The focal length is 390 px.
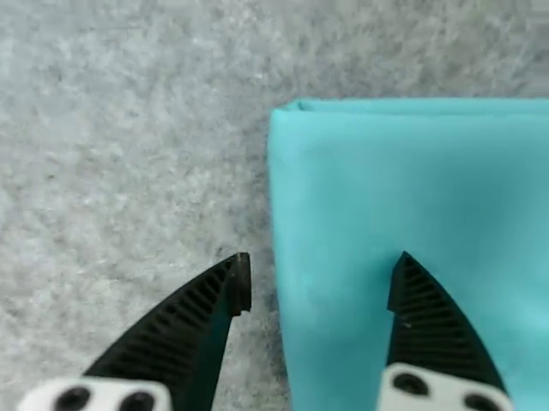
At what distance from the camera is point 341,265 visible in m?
0.137

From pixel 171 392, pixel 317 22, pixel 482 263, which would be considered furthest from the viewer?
pixel 482 263

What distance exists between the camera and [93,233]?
131 mm

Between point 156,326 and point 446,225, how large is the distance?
0.330 feet

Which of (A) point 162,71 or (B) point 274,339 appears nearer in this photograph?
(A) point 162,71

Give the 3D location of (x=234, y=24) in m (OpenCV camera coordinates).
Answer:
(-0.008, -0.051, 0.112)

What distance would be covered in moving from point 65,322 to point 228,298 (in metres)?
0.070

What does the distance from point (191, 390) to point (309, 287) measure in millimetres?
66

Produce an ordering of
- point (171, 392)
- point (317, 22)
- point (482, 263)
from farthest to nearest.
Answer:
point (482, 263)
point (317, 22)
point (171, 392)

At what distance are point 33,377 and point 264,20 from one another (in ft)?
0.501

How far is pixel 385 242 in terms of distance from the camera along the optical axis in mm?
136

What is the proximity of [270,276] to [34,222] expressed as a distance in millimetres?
81

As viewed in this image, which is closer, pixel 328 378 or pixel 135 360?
pixel 135 360

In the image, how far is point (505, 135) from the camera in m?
0.125

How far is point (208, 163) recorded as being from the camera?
0.409ft

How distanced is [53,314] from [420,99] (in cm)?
14.4

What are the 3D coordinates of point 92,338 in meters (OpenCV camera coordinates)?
(-0.063, 0.051, 0.144)

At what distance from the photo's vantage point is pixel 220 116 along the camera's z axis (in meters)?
0.120

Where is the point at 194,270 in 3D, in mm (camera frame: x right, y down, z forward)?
(-24, 24, 137)

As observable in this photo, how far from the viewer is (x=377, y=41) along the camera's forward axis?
4.54 inches

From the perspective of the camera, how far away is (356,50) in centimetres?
11.6

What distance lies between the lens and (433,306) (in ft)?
0.332

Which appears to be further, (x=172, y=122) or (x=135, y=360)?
(x=172, y=122)
